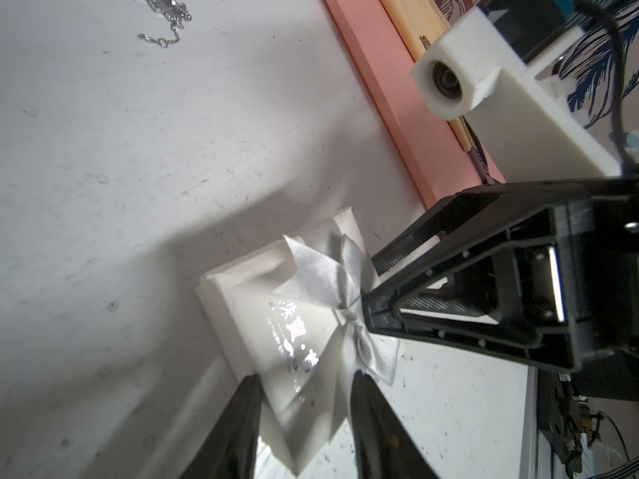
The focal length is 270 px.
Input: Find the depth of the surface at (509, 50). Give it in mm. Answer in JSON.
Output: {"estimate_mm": 108}
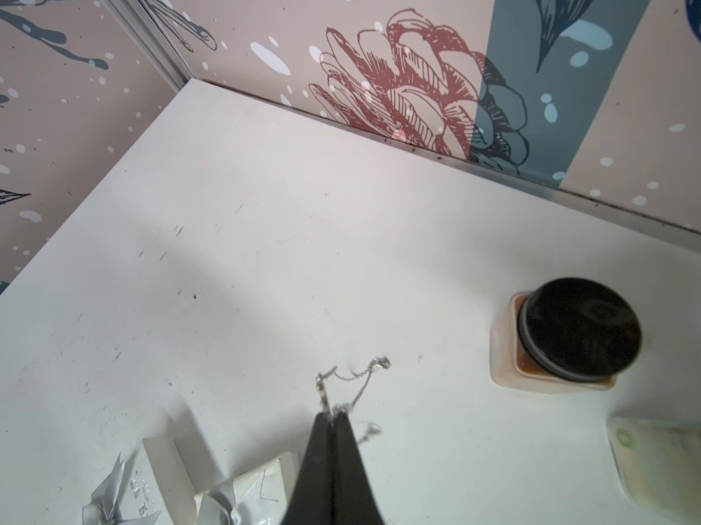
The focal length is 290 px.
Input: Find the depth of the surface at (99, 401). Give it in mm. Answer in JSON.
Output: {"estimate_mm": 305}
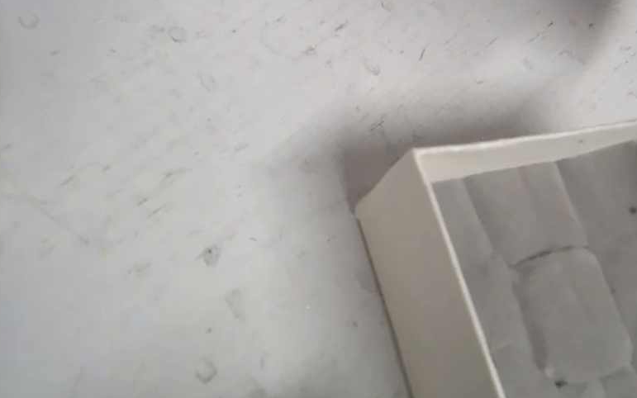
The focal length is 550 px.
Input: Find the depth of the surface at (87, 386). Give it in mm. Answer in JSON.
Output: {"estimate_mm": 103}
